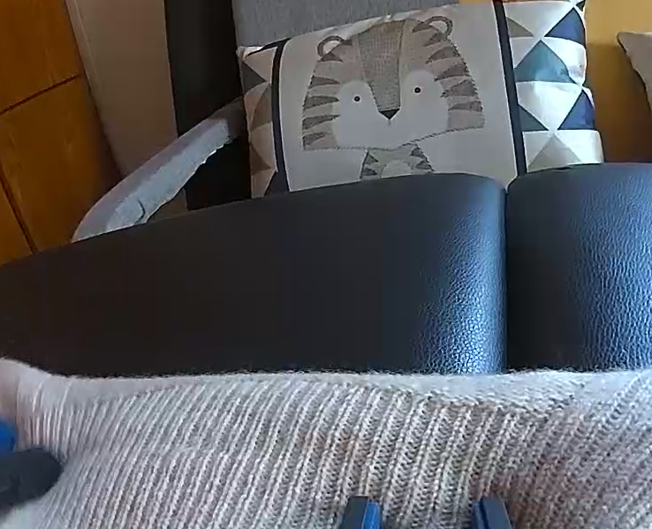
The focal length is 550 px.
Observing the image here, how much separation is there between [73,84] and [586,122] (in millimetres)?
1128

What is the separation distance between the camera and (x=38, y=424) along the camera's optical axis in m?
0.179

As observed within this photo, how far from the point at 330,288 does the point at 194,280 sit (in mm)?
93

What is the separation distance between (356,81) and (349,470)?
2.204 ft

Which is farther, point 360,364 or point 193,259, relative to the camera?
point 193,259

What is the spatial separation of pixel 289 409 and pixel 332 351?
0.079 metres

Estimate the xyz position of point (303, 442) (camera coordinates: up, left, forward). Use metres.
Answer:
(-0.044, 0.006, 0.132)

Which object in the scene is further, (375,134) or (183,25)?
(183,25)

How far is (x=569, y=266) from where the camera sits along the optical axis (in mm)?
232

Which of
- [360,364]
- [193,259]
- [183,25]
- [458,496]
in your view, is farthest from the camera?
[183,25]

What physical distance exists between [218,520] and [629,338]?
15.8 cm

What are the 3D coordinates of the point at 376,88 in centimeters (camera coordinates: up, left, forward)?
(23.9, -6.0, 71.2)

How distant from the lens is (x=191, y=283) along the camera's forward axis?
12.17 inches

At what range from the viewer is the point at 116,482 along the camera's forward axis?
0.460 feet

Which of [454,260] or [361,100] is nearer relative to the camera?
[454,260]

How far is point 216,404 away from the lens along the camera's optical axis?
152 millimetres

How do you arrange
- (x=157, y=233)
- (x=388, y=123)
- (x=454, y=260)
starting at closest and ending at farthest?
(x=454, y=260)
(x=157, y=233)
(x=388, y=123)

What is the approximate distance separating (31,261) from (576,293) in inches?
18.05

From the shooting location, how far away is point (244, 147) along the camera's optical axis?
0.878 meters

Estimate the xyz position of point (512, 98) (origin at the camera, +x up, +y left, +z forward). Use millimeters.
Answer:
(221, -227, 650)

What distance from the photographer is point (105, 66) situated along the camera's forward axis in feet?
3.984

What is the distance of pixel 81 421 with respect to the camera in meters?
0.169

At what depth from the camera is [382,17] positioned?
74.2 centimetres
